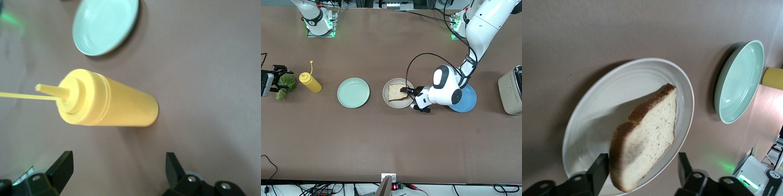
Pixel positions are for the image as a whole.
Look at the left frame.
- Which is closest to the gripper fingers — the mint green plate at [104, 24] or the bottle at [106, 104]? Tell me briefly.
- It would be the bottle.
